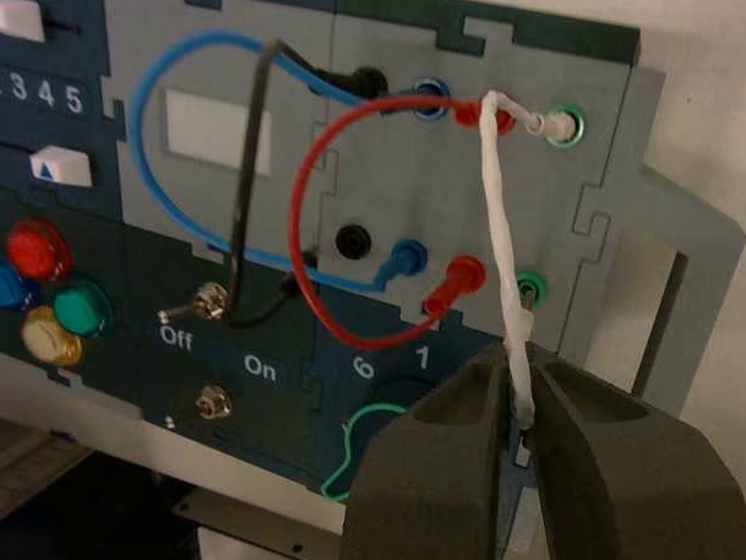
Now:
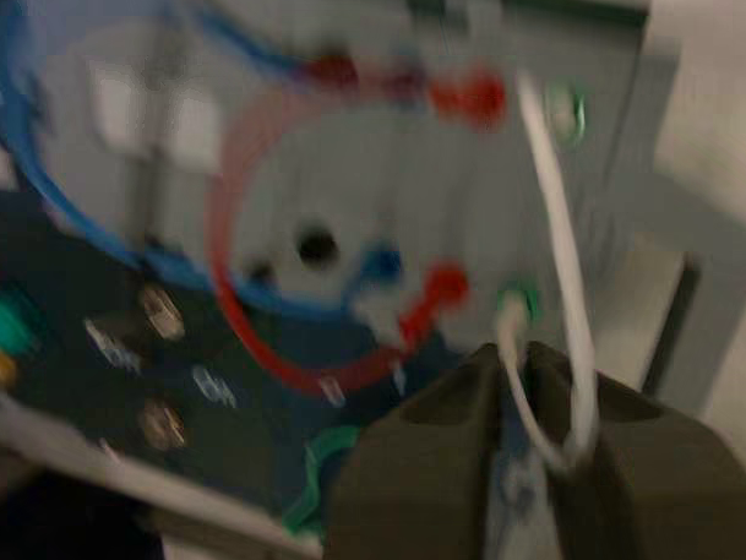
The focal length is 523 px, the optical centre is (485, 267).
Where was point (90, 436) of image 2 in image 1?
[146, 412]
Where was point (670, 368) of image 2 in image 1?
[661, 344]
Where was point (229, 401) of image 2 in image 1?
[270, 374]
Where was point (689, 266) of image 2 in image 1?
[679, 254]
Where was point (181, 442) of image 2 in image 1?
[227, 413]
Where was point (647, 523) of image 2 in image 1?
on the gripper
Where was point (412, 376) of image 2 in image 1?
[433, 352]
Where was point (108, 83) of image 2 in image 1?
[174, 99]
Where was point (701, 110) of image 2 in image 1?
[695, 116]
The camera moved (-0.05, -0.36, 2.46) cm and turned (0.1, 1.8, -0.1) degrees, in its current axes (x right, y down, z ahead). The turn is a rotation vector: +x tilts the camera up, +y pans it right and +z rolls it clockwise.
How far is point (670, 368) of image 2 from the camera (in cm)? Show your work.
Same point in image 1: (661, 344)
Lens distortion: small
With the camera's turn undone = (661, 344) rotated by (-0.1, -1.8, 0.1) degrees = (643, 344)
Disparity in x = 643 - 670 = -27 px
Pixels from centre = 643 - 485 = 158 px
Depth = (focal length * move right - pixels from centre * move ahead) / disparity = (523 * (-0.05) - 158 * 2.46) / (-27) = (-26.15 - 388.68) / (-27) = -414.83 / (-27) = 15.4 cm
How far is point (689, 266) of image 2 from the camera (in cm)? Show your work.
Same point in image 1: (679, 254)
Lens distortion: small
With the camera's turn undone = (679, 254) rotated by (-0.1, -1.8, 0.1) degrees = (661, 255)
Disparity in x = 661 - 689 = -28 px
Pixels from centre = 661 - 485 = 176 px
Depth = (focal length * move right - pixels from centre * move ahead) / disparity = (523 * (-0.05) - 176 * 2.46) / (-28) = (-26.15 - 432.96) / (-28) = -459.11 / (-28) = 16.4 cm
